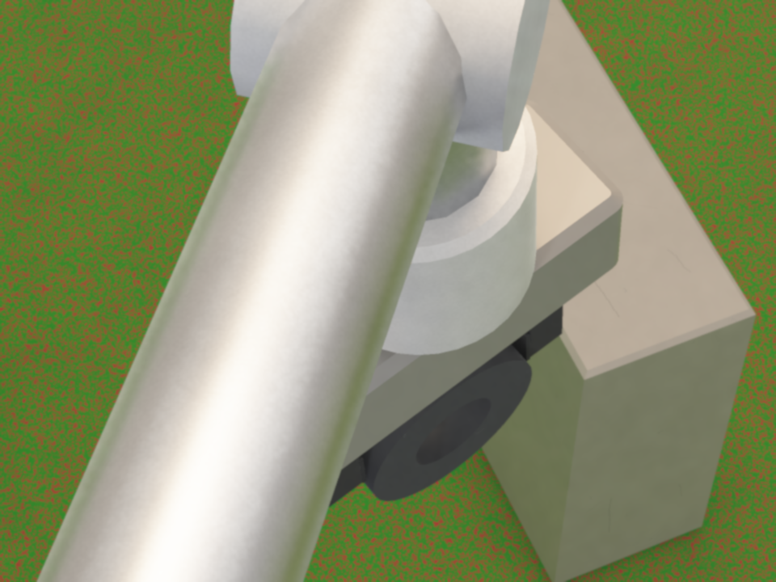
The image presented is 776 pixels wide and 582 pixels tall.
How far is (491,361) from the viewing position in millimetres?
747

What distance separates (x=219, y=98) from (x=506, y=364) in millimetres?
1388

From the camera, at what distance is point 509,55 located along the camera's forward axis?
0.513 metres

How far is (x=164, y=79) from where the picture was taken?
212.4 cm

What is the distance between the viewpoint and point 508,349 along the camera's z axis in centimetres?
75.8

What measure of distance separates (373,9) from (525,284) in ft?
0.528

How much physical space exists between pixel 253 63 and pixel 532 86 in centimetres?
119.0

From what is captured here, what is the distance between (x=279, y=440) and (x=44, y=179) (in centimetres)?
166.5

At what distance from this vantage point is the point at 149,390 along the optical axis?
43.2 centimetres

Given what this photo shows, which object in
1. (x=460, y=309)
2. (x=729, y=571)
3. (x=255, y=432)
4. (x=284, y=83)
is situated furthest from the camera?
(x=729, y=571)

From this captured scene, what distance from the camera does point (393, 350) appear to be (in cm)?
64.8

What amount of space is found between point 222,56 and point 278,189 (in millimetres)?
1690

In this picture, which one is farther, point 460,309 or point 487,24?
point 460,309

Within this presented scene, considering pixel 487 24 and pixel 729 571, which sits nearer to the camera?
pixel 487 24

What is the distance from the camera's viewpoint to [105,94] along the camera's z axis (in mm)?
2114

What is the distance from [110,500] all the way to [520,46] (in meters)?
0.166

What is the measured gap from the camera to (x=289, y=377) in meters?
0.435

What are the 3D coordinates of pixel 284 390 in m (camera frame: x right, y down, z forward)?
(-0.019, 0.019, 0.433)

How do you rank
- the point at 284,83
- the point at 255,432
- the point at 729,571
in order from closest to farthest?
the point at 255,432 < the point at 284,83 < the point at 729,571

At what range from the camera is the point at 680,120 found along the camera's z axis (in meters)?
2.101

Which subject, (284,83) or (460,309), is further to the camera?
(460,309)

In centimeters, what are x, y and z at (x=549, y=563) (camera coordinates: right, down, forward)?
(12.8, 21.5, 183.0)

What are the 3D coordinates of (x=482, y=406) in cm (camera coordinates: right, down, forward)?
(3.2, 3.9, 77.7)
